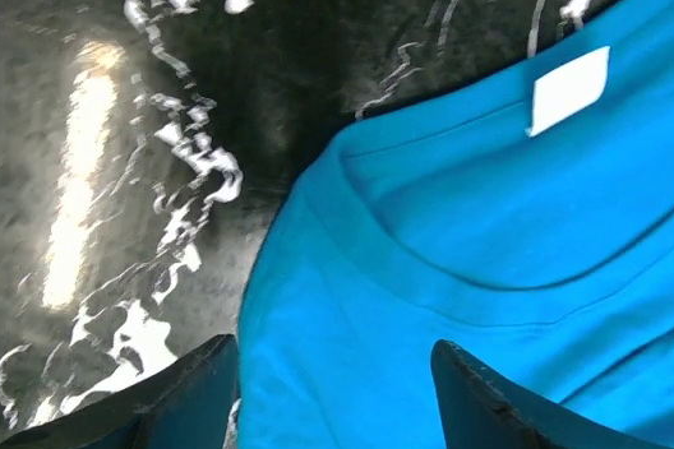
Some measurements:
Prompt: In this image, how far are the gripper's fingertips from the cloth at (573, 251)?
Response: About 0.120 m.

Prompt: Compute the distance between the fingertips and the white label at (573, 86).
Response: About 0.119 m.

